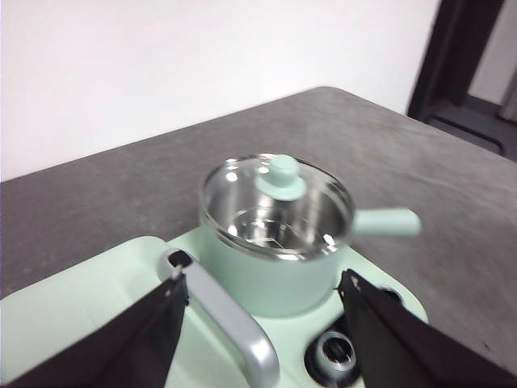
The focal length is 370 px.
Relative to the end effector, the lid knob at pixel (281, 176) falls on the right.
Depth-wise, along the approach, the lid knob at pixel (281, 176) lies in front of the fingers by twenty-two centimetres.
